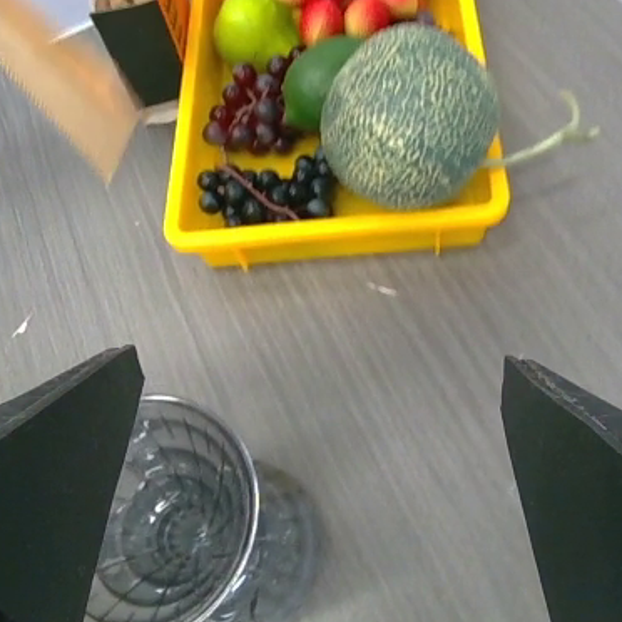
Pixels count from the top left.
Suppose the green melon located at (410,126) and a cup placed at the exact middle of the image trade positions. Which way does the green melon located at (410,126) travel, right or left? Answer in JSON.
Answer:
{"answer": "left"}
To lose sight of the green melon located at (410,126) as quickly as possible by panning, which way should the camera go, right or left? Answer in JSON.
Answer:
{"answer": "left"}
